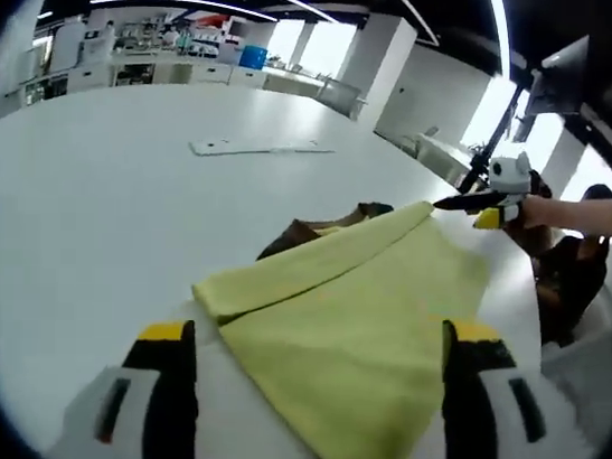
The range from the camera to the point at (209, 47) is 425.3 centimeters.
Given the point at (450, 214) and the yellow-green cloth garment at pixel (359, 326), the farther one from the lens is the point at (450, 214).
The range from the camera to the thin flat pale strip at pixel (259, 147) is 37.0 centimeters.
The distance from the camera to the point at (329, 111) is 87.9 centimeters.
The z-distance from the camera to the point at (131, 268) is 14.4 centimeters.
